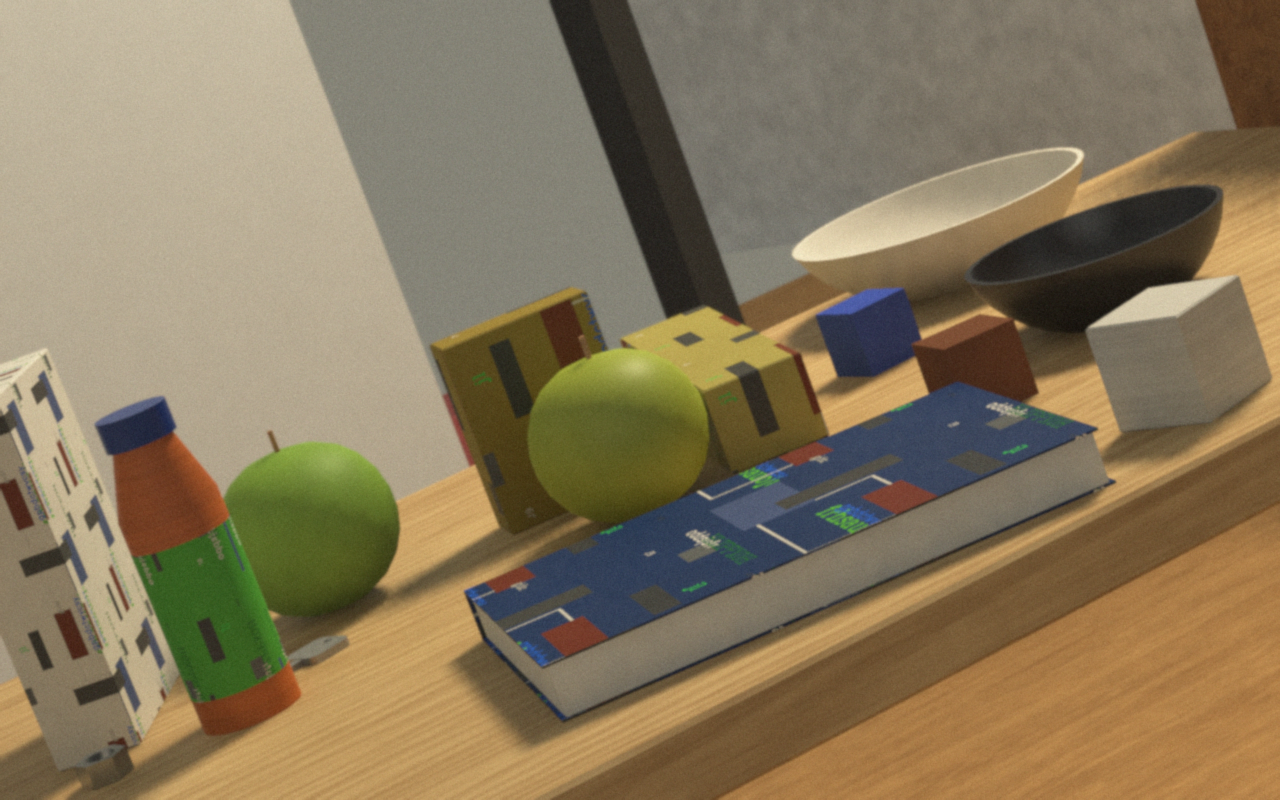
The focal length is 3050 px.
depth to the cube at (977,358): 1.3 meters.
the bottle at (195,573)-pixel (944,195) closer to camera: The bottle at (195,573).
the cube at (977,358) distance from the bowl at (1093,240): 0.2 meters.
